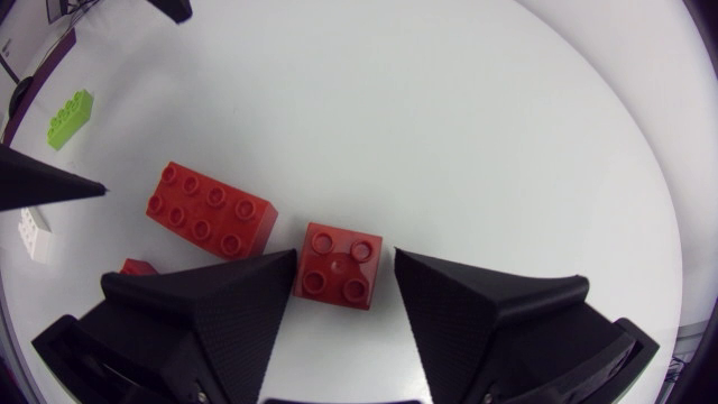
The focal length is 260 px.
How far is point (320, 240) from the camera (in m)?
0.109
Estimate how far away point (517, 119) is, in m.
0.157
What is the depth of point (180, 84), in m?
0.149
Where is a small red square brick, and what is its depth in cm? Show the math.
Location: (339, 264)
Opposite edges: (300, 259), (376, 274)
Apparent size = √((376 − 300)² + (274 − 259)²) = 77 px
Real size ≈ 3.3 cm
Depth = focal length × real size / apparent size = 260 × 3.3 / 77 = 11.1 cm
